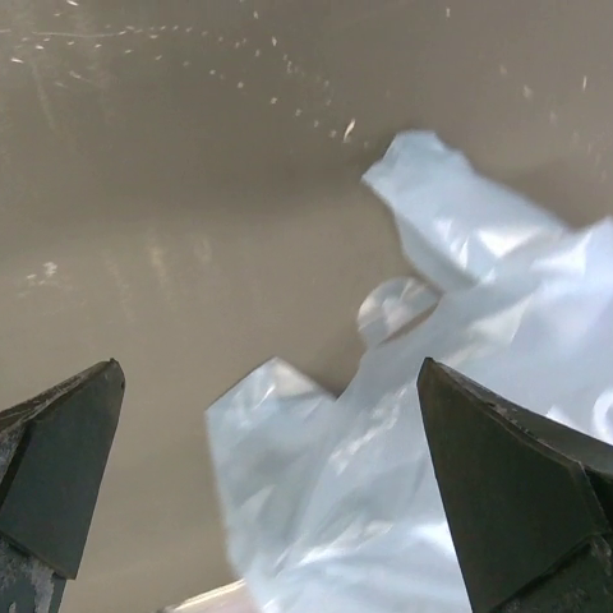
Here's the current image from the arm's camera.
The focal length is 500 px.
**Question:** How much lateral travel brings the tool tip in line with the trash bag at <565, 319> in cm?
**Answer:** 16.7 centimetres to the right

